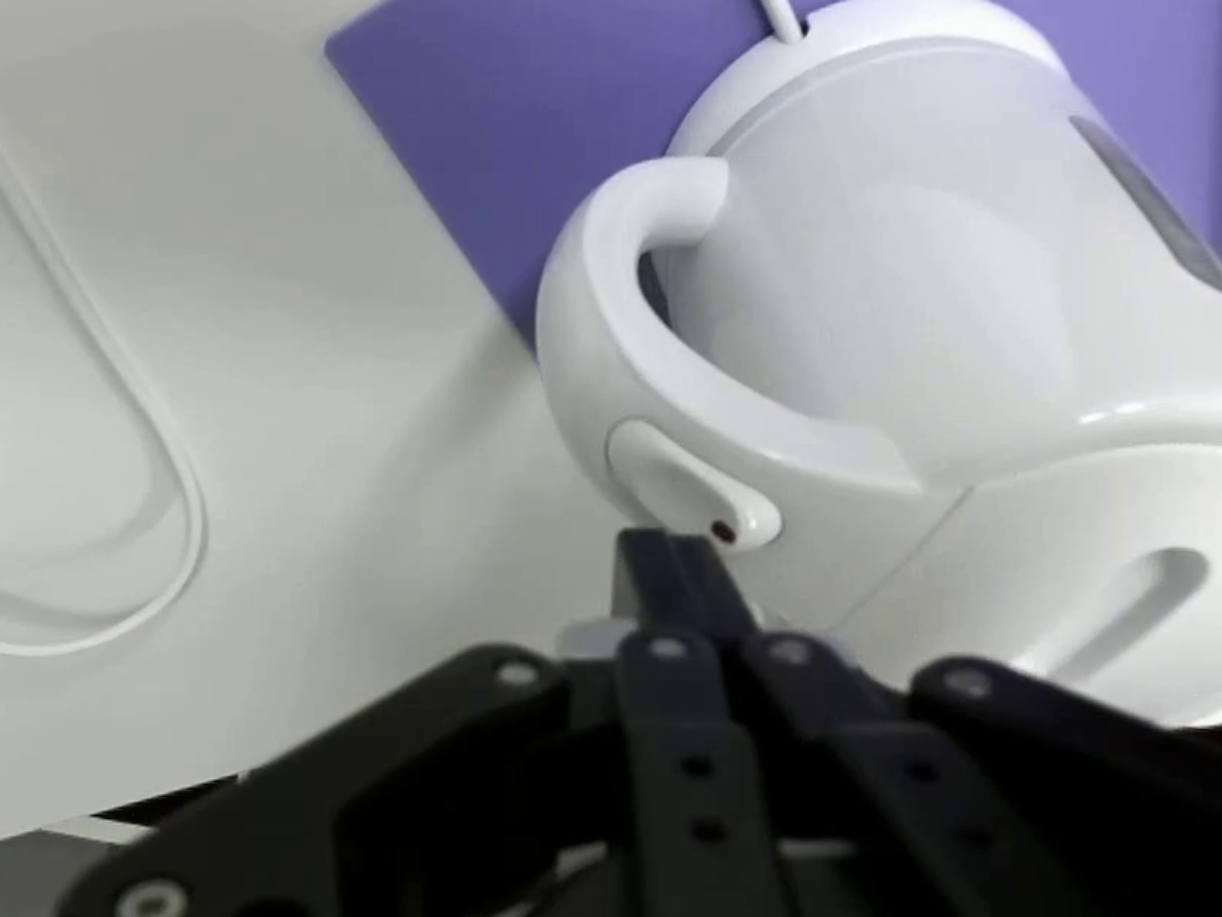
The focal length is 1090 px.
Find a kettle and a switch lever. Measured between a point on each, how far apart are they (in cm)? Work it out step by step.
Kettle: at (899, 274), depth ≈ 23.9 cm
Switch lever: at (682, 485), depth ≈ 22.1 cm
Gap across the image ≈ 6.9 cm
Depth gap = 23.9 − 22.1 = 1.8 cm
Distance = √(gap across the image² + depth gap²) = √(6.9² + 1.8²) = 7.1 cm
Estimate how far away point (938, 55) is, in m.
0.29
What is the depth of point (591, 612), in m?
0.52
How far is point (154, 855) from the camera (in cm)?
9.1
